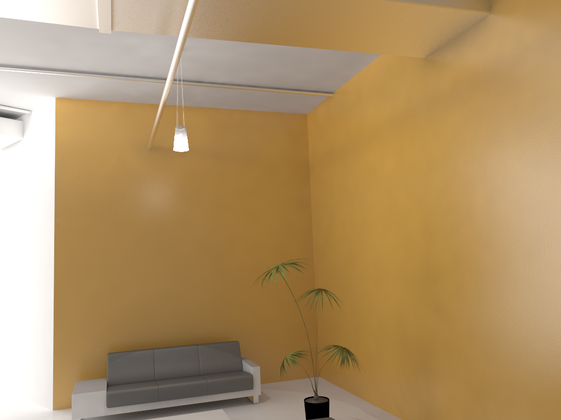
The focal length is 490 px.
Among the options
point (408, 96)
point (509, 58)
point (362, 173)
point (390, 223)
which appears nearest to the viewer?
point (509, 58)

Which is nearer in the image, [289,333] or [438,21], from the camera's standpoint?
[438,21]

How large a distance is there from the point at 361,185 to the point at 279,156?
204 cm

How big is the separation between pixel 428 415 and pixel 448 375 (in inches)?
25.8

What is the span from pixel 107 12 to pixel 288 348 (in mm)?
5793

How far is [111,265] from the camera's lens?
7222mm

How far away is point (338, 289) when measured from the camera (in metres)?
7.37

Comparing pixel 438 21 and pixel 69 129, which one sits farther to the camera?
pixel 69 129

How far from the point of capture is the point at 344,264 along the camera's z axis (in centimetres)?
718

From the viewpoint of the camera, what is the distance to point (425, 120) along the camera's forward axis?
532cm

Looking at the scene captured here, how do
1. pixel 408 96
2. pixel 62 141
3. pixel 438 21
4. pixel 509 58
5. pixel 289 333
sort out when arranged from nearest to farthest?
1. pixel 509 58
2. pixel 438 21
3. pixel 408 96
4. pixel 62 141
5. pixel 289 333

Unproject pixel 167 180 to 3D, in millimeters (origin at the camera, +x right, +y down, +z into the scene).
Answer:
(-1778, -469, 7634)

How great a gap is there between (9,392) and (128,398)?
9.83ft

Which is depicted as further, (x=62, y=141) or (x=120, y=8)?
(x=62, y=141)

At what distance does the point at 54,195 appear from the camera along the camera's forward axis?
23.2 ft

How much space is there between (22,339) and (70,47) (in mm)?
4626

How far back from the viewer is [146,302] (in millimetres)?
7326

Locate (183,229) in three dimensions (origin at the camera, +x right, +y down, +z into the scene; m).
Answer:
(-1.53, 0.31, 7.62)

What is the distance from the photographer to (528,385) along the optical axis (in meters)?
4.01

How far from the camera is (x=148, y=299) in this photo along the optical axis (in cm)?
734

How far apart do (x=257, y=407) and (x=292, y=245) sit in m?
2.70

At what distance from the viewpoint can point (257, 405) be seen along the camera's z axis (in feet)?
21.6

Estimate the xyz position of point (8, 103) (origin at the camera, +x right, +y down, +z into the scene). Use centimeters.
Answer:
(-415, -163, 741)
